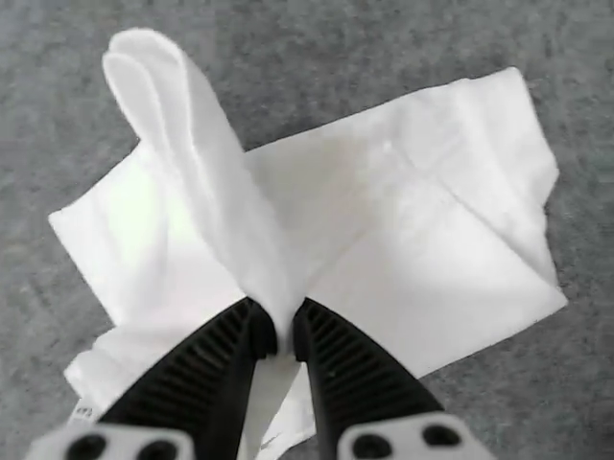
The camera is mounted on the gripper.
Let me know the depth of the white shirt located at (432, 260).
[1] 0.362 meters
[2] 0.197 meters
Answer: [2] 0.197 meters
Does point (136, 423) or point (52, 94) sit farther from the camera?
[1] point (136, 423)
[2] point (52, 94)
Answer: [2] point (52, 94)
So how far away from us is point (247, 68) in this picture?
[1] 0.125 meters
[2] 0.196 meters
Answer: [2] 0.196 meters
